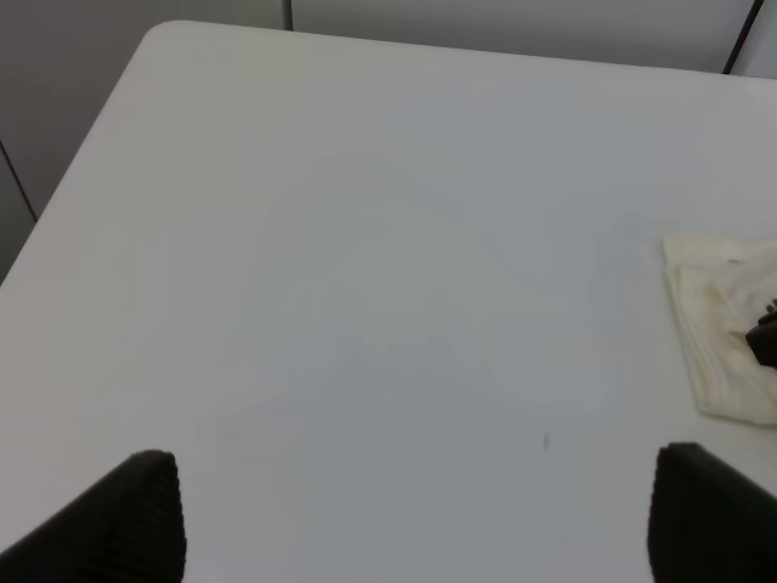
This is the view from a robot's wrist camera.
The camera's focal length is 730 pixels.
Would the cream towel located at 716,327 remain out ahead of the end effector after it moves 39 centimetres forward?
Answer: no
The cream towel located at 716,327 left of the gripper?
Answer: no
